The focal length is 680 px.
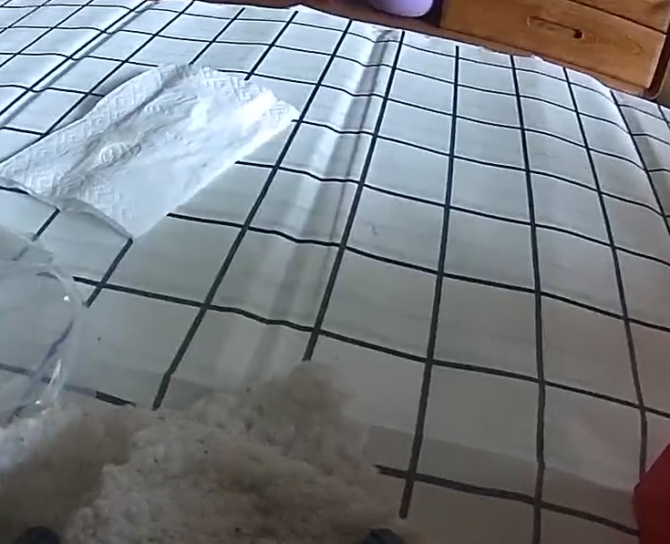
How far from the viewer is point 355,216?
27.0 centimetres

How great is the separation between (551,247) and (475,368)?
8.5cm

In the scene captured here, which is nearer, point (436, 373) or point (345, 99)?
point (436, 373)

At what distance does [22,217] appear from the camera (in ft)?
0.81

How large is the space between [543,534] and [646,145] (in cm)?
28.5

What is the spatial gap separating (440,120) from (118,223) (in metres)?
0.18

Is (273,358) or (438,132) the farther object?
(438,132)

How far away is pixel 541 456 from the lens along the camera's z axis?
0.627 ft

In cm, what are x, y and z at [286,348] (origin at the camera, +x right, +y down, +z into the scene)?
(-1.5, 2.4, 21.1)

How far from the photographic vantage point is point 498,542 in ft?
0.55

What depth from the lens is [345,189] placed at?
284 mm

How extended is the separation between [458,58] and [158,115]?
0.22 metres

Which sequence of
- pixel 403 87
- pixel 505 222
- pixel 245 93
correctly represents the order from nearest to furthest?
pixel 505 222 → pixel 245 93 → pixel 403 87

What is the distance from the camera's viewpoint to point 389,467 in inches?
7.14

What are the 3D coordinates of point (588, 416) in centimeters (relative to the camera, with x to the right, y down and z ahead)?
(8.3, 4.3, 20.5)

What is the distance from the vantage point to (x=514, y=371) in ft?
0.71

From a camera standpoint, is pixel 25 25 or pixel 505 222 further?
pixel 25 25

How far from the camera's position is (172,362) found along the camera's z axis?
0.20 m

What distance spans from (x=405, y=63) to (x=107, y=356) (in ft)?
0.94

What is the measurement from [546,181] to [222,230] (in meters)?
0.16

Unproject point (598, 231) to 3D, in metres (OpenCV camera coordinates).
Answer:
(0.118, -0.021, 0.289)

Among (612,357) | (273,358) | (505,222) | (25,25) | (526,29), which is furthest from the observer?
(526,29)

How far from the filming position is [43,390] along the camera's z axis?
0.18 meters
